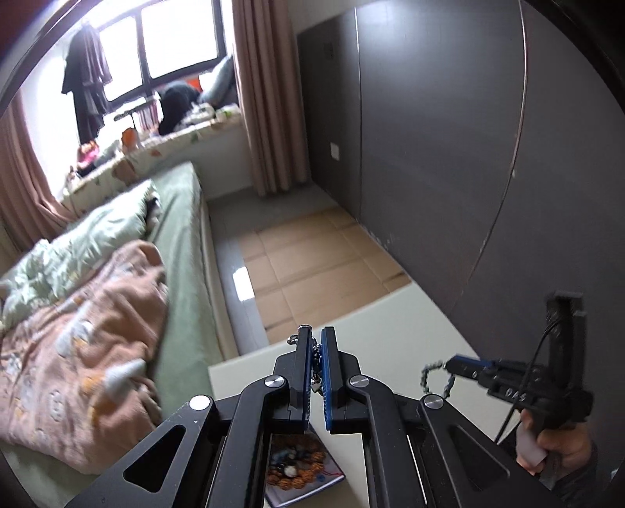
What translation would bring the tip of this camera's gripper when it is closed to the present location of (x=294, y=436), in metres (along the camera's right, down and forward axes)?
(-0.027, 0.188, 0.138)

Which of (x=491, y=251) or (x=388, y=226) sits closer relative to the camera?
(x=491, y=251)

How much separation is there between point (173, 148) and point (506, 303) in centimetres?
188.6

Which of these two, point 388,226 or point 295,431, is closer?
point 295,431

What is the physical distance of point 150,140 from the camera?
1223 millimetres

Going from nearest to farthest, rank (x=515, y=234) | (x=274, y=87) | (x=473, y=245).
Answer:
(x=515, y=234) < (x=473, y=245) < (x=274, y=87)

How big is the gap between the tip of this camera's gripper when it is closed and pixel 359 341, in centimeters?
29.0

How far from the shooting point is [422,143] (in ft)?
2.24

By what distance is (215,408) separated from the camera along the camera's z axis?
6.3cm

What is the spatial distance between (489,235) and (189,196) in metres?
1.14

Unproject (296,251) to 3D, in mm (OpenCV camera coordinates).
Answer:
(-92, -103, 1243)

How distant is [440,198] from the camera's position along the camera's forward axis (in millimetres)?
719

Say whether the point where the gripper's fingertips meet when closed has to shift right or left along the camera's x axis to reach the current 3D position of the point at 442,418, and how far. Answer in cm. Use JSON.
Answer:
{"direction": "right", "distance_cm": 3.9}

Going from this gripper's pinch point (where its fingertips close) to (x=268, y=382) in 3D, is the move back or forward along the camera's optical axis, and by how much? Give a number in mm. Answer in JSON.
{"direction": "back", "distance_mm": 55}

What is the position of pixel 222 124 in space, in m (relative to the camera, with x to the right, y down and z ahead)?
(-0.602, -0.958, 1.273)

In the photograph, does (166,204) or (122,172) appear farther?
(122,172)

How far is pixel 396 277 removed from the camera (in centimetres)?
105.5

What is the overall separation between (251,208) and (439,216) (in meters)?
1.24

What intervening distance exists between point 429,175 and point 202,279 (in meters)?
0.81

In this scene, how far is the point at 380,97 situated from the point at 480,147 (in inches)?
18.93

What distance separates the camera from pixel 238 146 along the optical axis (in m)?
1.43

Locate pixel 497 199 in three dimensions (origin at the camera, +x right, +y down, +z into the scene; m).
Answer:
(0.507, -0.199, 0.500)

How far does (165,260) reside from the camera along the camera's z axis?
1.967 ft

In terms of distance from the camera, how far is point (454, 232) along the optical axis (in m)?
0.71

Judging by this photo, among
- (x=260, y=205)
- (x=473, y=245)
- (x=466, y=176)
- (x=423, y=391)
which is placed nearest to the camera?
(x=423, y=391)

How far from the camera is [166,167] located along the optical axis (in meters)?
1.27

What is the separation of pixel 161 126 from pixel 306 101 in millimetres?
1052
